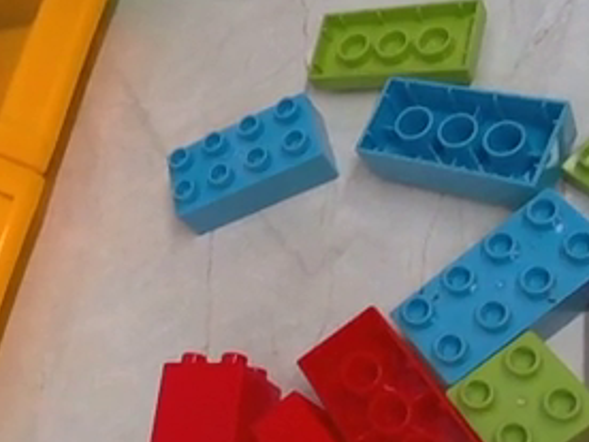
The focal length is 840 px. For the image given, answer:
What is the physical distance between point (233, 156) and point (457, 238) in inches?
3.60

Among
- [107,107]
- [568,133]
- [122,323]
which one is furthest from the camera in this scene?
[107,107]

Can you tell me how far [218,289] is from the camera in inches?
13.12

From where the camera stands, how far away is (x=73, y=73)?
0.39m

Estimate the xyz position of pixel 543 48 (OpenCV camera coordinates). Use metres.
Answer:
(0.088, -0.062, 0.325)

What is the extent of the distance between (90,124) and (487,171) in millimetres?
199

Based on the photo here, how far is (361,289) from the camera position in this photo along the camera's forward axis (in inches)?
12.17

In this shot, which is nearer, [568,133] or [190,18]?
[568,133]

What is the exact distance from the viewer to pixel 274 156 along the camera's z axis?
0.33 m

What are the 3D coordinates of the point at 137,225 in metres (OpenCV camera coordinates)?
(-0.069, 0.002, 0.366)

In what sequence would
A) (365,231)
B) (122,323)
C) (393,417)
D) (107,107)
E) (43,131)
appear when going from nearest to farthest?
(393,417), (365,231), (122,323), (43,131), (107,107)

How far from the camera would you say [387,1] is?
0.36 meters

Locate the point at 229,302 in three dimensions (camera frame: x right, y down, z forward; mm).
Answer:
(-26, 32, 329)

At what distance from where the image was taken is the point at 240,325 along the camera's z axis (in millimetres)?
322

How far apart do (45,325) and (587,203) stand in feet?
0.73

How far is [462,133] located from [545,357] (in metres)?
0.09

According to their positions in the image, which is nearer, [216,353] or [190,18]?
[216,353]

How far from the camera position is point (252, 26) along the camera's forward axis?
391 millimetres

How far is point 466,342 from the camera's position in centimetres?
26.4

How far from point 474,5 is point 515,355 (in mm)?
140

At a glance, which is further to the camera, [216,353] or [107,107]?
[107,107]

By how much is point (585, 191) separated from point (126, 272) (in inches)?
7.09

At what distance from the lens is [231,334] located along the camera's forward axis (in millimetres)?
322
